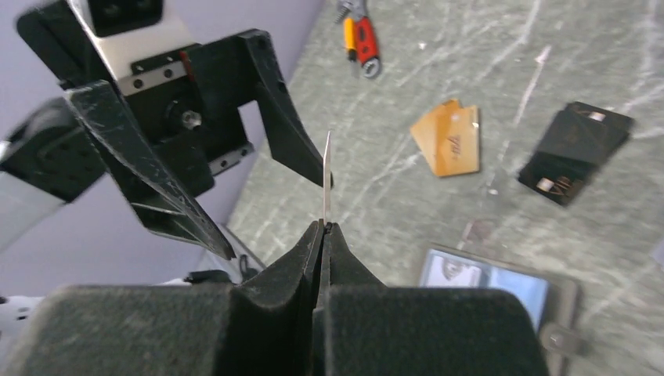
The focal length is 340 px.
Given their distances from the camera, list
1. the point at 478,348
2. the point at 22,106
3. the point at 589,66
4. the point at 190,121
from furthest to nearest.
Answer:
the point at 22,106, the point at 589,66, the point at 190,121, the point at 478,348

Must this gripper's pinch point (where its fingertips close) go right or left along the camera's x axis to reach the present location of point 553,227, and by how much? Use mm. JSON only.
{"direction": "right", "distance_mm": 214}

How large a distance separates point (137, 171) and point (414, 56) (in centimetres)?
43.8

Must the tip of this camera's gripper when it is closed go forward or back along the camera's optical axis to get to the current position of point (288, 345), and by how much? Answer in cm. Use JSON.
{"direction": "back", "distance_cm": 9.6}

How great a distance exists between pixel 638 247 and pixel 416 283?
0.695 feet

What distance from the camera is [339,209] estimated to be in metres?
0.53

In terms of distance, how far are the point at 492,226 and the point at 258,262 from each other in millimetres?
428

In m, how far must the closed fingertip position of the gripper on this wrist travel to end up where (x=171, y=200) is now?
0.10

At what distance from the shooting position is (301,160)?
9.96 inches

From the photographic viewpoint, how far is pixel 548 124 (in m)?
0.36

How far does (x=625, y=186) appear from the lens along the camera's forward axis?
0.976 feet

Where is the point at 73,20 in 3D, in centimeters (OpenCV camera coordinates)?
(-18.0, -11.3, 22.9)

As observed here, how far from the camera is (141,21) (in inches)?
8.12

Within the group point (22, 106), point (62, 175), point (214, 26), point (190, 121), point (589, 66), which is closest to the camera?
point (190, 121)

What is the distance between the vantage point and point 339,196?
0.54 metres

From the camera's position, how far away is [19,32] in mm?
228

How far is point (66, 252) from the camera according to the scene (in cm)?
61.2

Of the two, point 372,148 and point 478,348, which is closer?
point 478,348

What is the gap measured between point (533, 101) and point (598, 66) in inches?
2.51

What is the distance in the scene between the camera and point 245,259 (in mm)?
650

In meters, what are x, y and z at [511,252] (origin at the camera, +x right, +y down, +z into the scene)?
(0.178, 0.068, 0.346)

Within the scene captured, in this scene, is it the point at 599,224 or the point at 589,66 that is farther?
the point at 589,66

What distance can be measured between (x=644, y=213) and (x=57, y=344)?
381 mm

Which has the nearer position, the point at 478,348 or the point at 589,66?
the point at 478,348

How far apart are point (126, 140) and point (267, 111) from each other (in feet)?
0.32

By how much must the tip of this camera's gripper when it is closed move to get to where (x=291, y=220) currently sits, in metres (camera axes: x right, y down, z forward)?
(-0.077, 0.042, 0.458)

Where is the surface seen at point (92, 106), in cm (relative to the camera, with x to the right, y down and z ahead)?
(-13.4, -4.3, 18.4)
